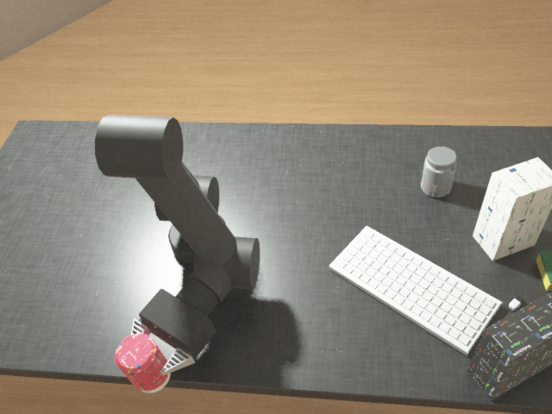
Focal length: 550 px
For this photo, is the point at column 99, row 318 or the jar at pixel column 141, row 362 closer to the camera? Tell me briefly.
the jar at pixel column 141, row 362

Give the depth of the keyboard at pixel column 417, row 289 relative to the camera. Answer in a sentence.
It's about 103.9 cm away.

How far are the point at column 540, row 174 and the jar at pixel column 141, row 362 from each other? Tell me briefly.
Somewhere around 75.5 cm.

Looking at this photo, what's the depth of the box at pixel column 514, row 209? Answer in a sentence.
The box at pixel column 514, row 209 sits about 97.5 cm away.

